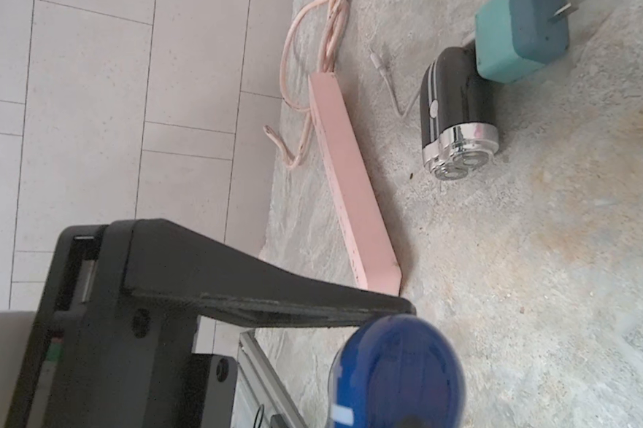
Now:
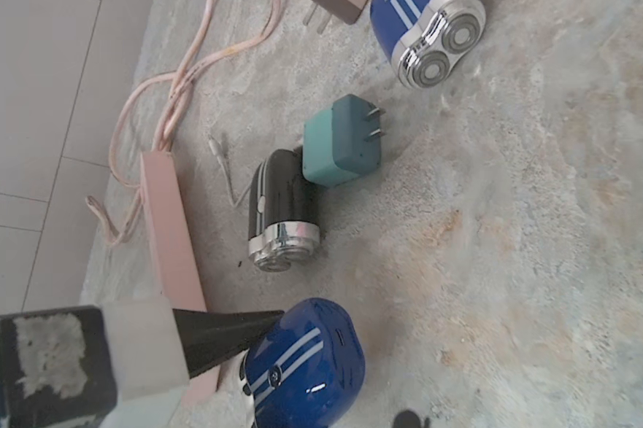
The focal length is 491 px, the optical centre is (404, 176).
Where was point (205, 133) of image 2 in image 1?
[365, 48]
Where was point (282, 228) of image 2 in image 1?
[459, 131]
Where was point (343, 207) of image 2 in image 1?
[523, 104]
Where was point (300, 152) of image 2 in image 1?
[472, 47]
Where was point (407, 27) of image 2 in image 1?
out of view
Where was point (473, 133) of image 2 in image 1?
out of view
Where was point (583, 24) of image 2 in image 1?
out of view
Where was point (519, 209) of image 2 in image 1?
out of view
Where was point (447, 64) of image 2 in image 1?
out of view
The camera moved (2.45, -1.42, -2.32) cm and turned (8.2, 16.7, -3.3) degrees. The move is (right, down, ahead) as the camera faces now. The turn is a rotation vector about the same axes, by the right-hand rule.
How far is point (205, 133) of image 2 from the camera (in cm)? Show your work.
Match in image 1: (365, 48)
Lens distortion: small, but non-square pixels can throw off triangulation
Depth ~ 47.8 cm
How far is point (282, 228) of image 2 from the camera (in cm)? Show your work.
Match in image 1: (459, 131)
Lens distortion: small
Without the rotation = (459, 131) rotated by (-8.2, -16.7, 3.3) degrees = (315, 201)
Parallax in x = 315 - 282 = 33 px
Pixels from centre = 315 - 404 = -89 px
Depth = (focal length * move right - pixels from centre * move ahead) / parallax = (491 * 2.45 - (-89) * (-2.32)) / 33 = (1202.95 - 206.48) / 33 = 996.47 / 33 = 30.2 cm
